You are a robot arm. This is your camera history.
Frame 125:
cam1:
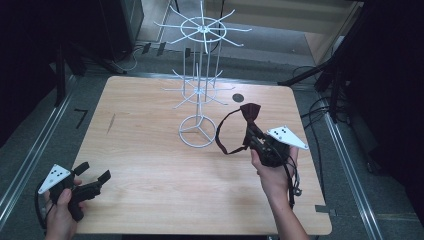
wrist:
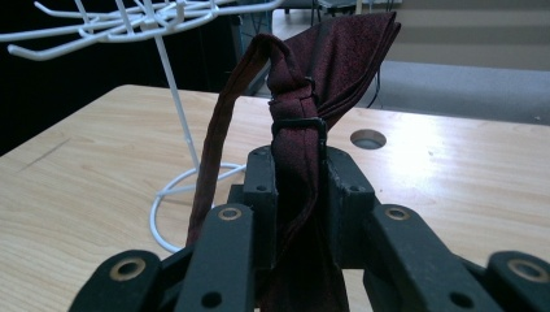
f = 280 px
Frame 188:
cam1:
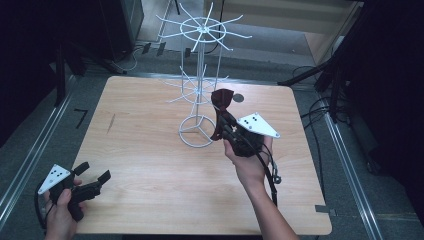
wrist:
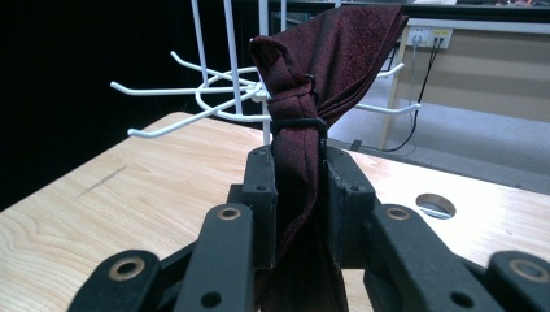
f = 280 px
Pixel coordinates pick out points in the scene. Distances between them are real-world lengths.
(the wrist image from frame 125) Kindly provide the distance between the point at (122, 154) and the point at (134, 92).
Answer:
9.0 in
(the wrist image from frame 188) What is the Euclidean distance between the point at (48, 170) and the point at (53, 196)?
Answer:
32.8 in
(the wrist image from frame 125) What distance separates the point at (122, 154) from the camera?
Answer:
16.7 in
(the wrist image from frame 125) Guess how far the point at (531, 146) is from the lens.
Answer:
14.1 in
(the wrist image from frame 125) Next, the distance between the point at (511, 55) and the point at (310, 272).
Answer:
66.2 in
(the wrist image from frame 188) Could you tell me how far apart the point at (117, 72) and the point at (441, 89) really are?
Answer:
58.9 in
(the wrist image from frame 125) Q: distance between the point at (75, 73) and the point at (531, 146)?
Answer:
56.7 in
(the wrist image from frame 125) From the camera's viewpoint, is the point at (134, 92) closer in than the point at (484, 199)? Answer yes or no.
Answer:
No
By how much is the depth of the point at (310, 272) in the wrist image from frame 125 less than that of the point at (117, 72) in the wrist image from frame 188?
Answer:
43.4 in
